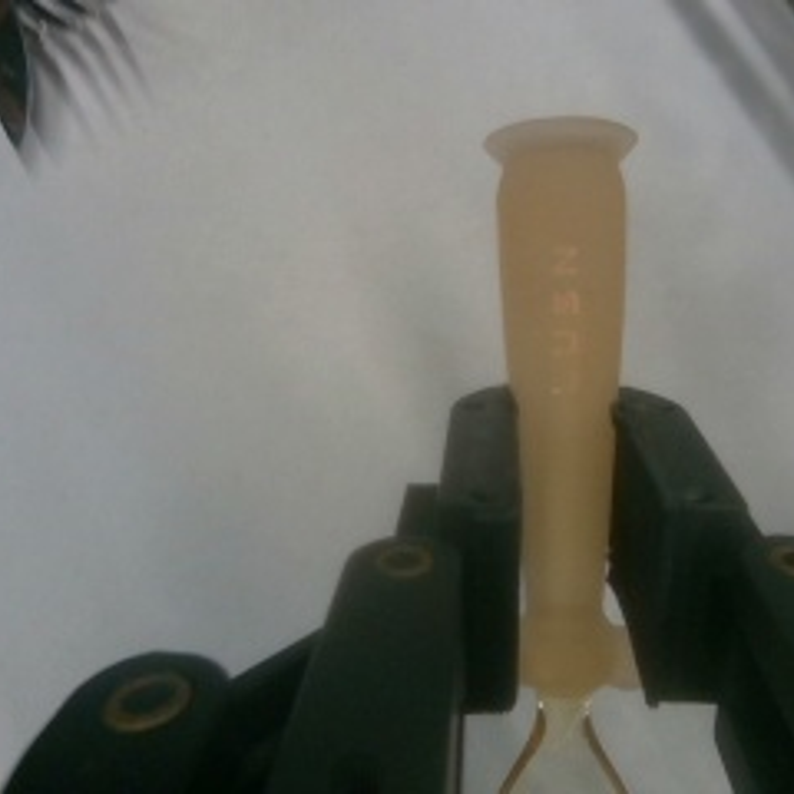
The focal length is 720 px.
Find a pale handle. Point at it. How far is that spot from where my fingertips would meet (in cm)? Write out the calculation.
Where the fingertips would meet: at (555, 439), depth: about 11.2 cm
Pale handle: at (560, 157), depth: about 8.0 cm
Forward = object depth - fingertip depth = 8.0 - 11.2 = -3.2 cm
Right of the fingertips: about -0.2 cm
Down from the fingertips: about -3.3 cm
Total distance = sqrt(forward^2 + right^2 + down^2) = sqrt((-3.2)^2 + (-0.2)^2 + (-3.3)^2) = 4.6 cm
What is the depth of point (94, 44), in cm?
17.9
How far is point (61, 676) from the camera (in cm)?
15.1
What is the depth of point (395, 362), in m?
0.163
